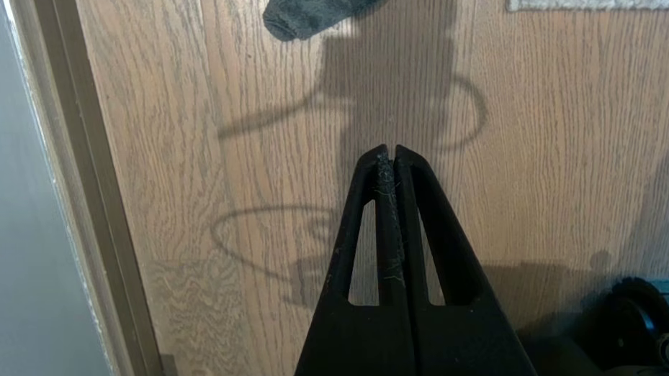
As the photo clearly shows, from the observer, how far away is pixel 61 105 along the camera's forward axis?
42.5cm

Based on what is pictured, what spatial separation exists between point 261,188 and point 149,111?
0.455 feet

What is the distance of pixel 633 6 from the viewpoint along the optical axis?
419 millimetres

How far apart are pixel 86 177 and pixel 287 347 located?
0.318 metres

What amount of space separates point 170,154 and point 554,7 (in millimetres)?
408

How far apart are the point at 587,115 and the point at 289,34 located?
0.309 m

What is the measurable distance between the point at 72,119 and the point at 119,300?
8.14 inches

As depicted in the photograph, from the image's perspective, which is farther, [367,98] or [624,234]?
[624,234]

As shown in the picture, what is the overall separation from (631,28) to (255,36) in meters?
0.359

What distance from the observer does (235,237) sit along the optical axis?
0.545 m

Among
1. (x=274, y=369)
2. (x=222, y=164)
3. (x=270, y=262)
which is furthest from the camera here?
(x=274, y=369)

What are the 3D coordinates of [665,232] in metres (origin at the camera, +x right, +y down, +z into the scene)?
(0.375, 0.051, 0.518)

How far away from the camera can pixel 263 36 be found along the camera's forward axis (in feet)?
1.484

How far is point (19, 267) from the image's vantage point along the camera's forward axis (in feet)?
1.310

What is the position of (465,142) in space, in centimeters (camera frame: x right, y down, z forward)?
(13.7, -4.7, 48.7)

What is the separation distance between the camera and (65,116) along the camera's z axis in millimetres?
432

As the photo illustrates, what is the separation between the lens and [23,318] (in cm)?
40.6

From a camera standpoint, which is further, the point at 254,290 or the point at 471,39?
the point at 254,290

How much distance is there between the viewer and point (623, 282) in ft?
1.722

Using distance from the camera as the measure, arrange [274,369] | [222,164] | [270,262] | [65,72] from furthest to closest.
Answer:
[274,369]
[270,262]
[222,164]
[65,72]

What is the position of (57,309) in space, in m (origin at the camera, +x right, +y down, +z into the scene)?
(-0.260, 0.115, 0.449)

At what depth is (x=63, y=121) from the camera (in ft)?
1.412

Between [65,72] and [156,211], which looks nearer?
[65,72]
